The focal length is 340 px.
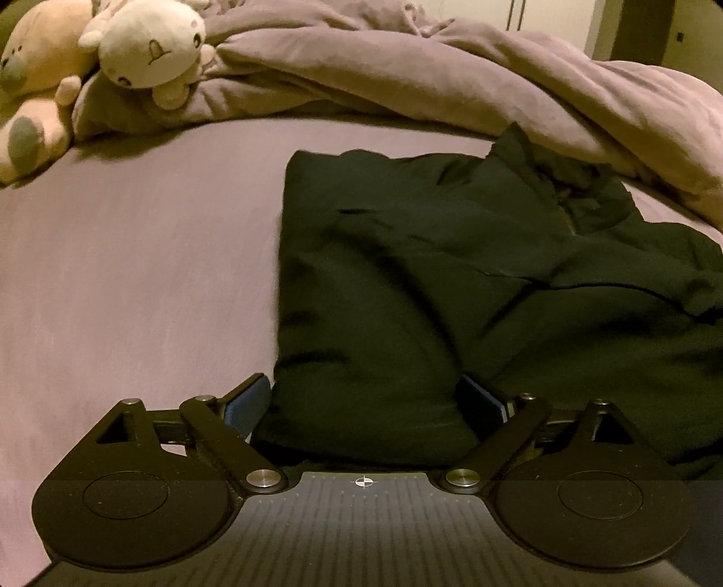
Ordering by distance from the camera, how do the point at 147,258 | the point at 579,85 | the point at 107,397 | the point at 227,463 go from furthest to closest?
1. the point at 579,85
2. the point at 147,258
3. the point at 107,397
4. the point at 227,463

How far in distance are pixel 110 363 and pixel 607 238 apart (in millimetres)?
425

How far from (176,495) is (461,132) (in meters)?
0.482

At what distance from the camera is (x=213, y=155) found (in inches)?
13.98

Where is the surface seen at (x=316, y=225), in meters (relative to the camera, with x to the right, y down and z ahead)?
(-0.026, -0.043, 0.195)

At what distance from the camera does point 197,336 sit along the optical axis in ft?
0.633

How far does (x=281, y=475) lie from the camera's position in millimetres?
63

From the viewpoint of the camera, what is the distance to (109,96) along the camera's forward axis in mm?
351

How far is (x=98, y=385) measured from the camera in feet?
0.525

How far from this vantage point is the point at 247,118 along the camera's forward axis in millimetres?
432

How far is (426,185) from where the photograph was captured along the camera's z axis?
0.238m

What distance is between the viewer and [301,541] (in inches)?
1.75

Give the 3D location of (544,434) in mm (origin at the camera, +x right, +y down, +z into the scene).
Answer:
(54, 40, 82)

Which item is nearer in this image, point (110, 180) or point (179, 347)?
point (179, 347)

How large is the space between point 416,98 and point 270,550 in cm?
46.4

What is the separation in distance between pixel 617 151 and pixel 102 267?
66.6 centimetres

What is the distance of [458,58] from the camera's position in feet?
1.175

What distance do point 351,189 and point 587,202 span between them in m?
0.263

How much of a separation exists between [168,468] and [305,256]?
140mm

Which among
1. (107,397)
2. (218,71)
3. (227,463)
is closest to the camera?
(227,463)

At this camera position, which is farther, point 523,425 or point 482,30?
point 482,30

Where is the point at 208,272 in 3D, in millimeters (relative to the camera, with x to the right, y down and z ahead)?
(-113, -18, 229)

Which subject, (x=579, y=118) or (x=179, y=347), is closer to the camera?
(x=179, y=347)
